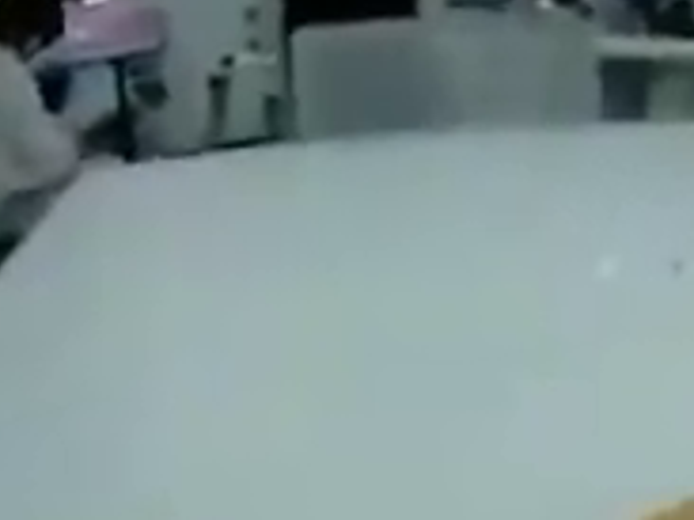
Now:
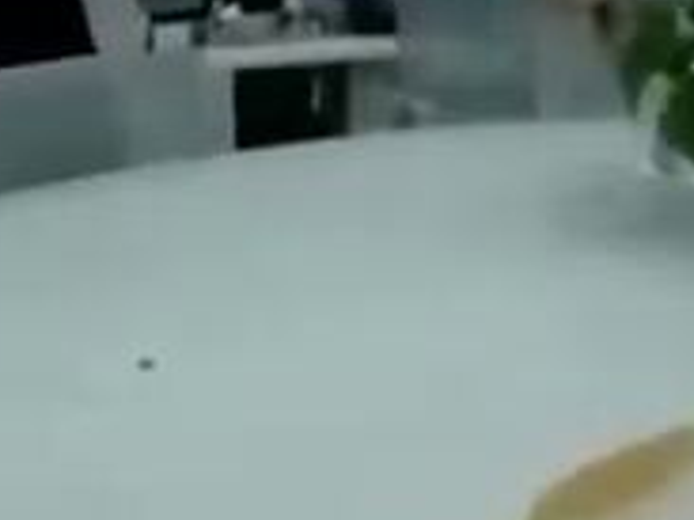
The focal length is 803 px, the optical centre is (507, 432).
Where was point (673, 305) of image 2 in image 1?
out of view
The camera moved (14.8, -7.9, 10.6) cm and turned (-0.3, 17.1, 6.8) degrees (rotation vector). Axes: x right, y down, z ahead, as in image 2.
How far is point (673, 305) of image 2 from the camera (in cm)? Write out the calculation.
Same point in image 1: out of view, so can't triangulate
Estimated depth ≈ 55.1 cm
